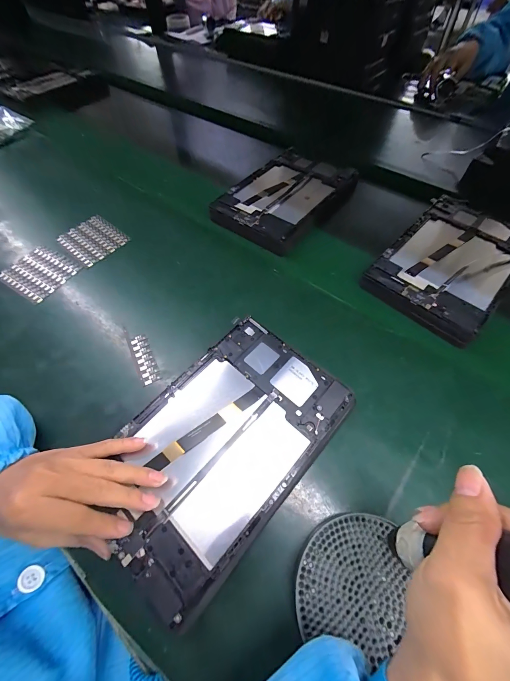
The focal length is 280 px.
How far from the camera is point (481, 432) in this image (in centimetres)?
29.1

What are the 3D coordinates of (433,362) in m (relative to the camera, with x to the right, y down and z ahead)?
(0.212, 0.026, 0.332)

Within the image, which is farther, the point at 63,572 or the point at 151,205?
the point at 151,205

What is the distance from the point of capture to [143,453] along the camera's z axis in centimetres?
27.1

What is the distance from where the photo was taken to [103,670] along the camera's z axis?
30.7cm

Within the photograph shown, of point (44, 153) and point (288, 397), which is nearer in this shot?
point (288, 397)

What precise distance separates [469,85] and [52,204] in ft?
3.71

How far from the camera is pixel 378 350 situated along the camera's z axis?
0.33 meters

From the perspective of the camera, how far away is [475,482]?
0.15 meters

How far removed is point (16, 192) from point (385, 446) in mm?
919

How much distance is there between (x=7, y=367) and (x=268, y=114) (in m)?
1.00

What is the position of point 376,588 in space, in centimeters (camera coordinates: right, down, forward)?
(9.8, 19.9, 22.5)

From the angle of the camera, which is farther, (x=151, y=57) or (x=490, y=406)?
(x=151, y=57)

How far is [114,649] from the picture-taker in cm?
31.8

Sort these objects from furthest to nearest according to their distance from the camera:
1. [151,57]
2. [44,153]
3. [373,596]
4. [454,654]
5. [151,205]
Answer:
[151,57] > [44,153] > [151,205] > [373,596] > [454,654]

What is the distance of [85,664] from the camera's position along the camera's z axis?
0.22 meters

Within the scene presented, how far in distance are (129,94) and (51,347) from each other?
83.5 centimetres

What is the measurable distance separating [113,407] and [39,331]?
0.17 meters

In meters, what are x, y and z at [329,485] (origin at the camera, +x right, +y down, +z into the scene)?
(0.072, 0.140, 0.270)

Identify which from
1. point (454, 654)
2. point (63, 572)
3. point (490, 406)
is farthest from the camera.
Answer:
point (490, 406)

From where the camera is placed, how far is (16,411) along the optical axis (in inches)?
10.76

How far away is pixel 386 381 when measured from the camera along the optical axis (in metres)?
0.32

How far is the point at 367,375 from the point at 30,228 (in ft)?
2.87
